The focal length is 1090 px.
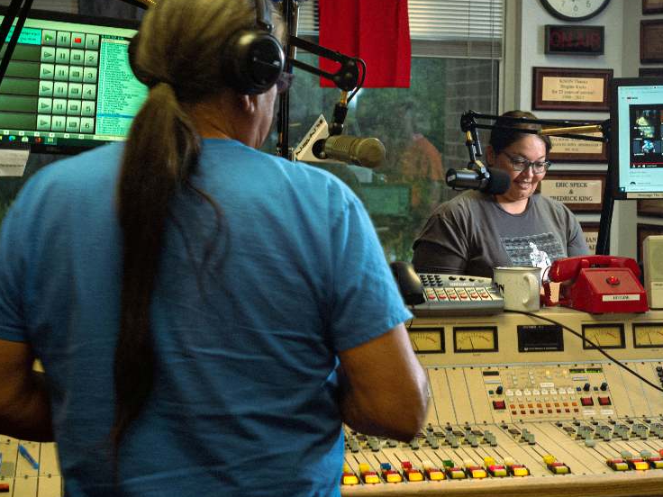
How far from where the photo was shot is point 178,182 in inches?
42.5

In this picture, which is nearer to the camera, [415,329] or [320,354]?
[320,354]

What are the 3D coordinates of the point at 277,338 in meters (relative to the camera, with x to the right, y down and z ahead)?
(-0.05, 0.09, 1.11)

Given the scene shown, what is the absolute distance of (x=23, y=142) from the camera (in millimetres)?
2208

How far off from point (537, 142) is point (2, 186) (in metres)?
2.46

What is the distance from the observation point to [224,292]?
3.56 feet

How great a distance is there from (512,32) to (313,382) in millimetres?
4291

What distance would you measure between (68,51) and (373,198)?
9.84ft

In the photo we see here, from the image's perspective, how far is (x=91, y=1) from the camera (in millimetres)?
4758

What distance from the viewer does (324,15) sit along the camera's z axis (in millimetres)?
4956

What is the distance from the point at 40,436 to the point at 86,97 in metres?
1.09

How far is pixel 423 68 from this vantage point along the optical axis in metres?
5.18

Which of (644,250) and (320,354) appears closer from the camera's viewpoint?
(320,354)

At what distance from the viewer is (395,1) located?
16.3 feet

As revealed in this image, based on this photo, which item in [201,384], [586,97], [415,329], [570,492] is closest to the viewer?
[201,384]

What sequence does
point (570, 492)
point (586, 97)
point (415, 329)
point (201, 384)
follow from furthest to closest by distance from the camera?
point (586, 97) → point (415, 329) → point (570, 492) → point (201, 384)

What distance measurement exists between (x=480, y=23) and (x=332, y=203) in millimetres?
4266

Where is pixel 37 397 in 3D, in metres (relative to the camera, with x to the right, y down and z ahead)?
(-0.33, 0.17, 1.24)

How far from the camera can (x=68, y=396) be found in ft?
3.71

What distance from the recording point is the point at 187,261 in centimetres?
108

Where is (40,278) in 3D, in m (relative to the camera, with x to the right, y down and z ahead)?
(-0.30, 0.03, 1.13)

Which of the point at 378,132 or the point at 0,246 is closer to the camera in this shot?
the point at 0,246

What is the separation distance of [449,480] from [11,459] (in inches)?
27.9
